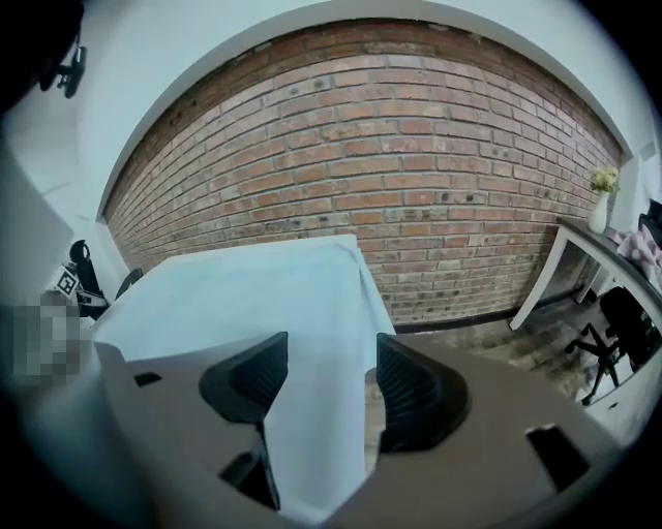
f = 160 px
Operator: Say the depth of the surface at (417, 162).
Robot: Depth: 426 mm.
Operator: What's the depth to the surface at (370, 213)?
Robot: 541 mm.
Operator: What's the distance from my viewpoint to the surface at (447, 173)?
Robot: About 420 mm.
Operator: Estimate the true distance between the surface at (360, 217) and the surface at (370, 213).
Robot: Best guess: 40 mm.
